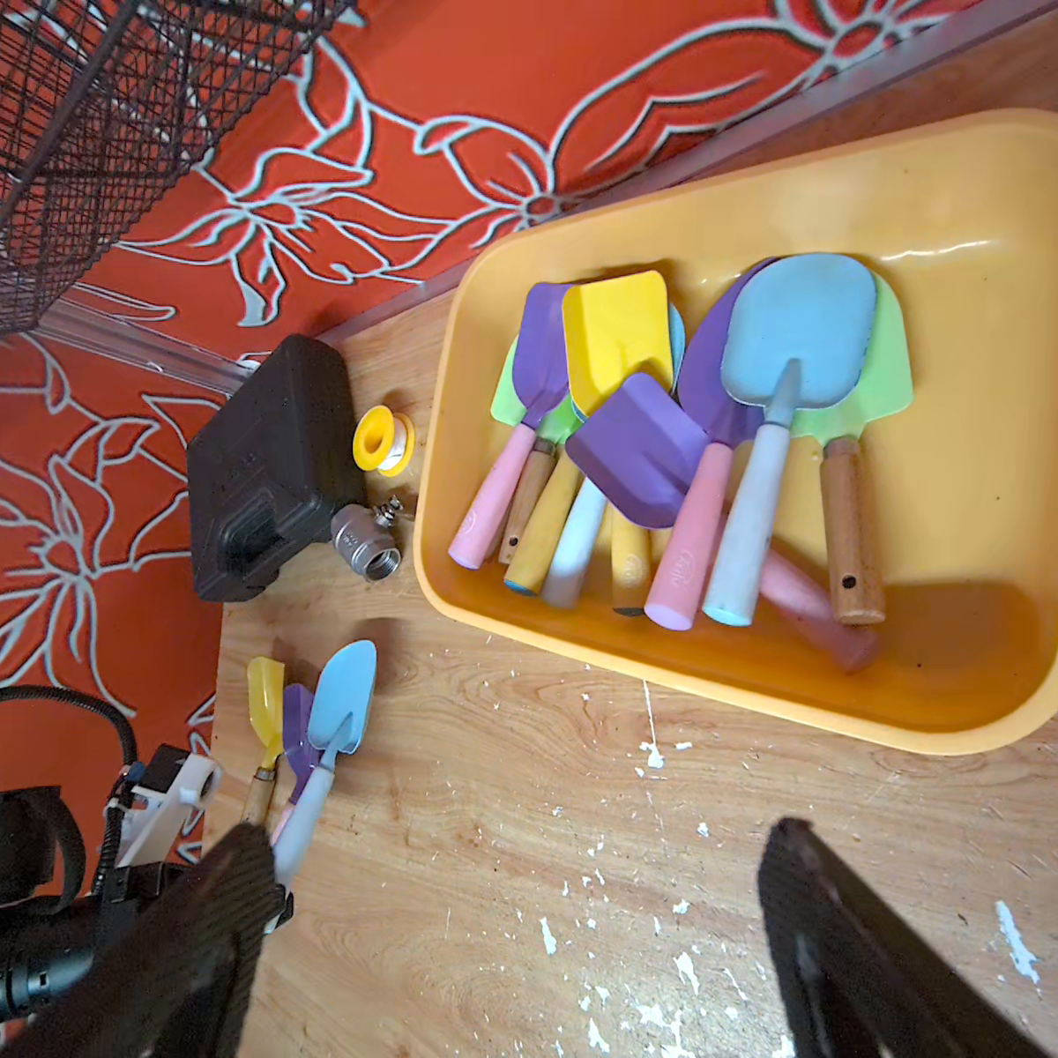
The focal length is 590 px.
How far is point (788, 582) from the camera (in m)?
0.31
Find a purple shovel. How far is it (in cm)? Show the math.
Position in the image: (539, 358)
Opposite edges: (478, 568), (566, 284)
Apparent size = sqrt((566 - 478)**2 + (568 - 284)**2) = 297 px
Actual size ~ 19.8 cm
Depth = focal length * actual size / apparent size = 590 * 19.8 / 297 = 39.3 cm
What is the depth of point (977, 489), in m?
0.29
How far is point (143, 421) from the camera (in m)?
0.72
